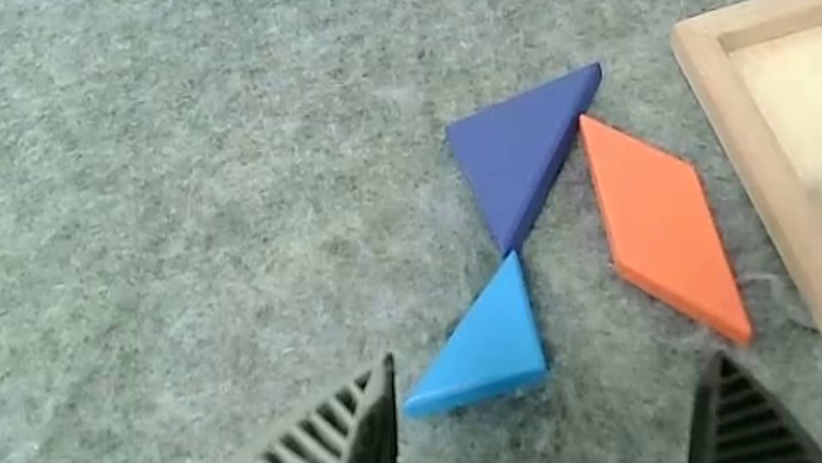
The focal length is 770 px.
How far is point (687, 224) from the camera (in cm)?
19.3
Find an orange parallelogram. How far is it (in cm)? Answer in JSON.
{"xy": [662, 226], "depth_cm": 19.3}
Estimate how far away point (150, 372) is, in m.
0.203
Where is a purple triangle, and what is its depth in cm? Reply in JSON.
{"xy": [520, 143], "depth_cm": 21.2}
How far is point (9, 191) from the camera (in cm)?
24.4
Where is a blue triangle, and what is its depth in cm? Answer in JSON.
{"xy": [485, 348], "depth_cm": 18.0}
